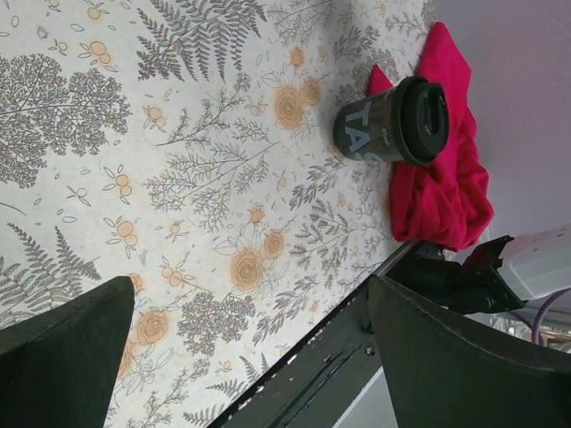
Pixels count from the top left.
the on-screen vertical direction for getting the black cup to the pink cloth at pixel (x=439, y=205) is down
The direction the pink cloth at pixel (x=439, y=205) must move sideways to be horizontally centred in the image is left.
